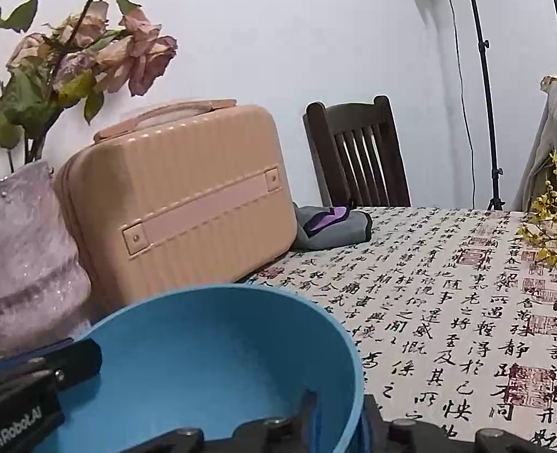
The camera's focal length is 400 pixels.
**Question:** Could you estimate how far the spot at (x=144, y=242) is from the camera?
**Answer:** Around 464 millimetres.

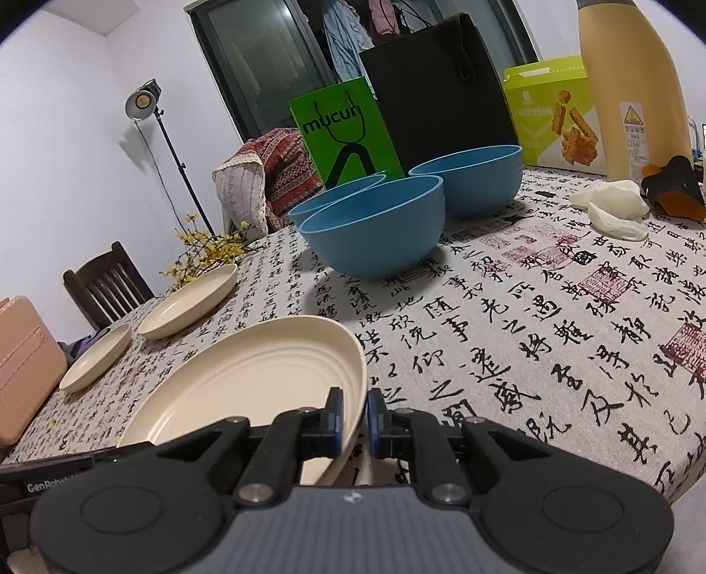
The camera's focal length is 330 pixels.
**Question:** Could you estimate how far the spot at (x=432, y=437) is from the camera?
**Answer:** Around 82 millimetres.

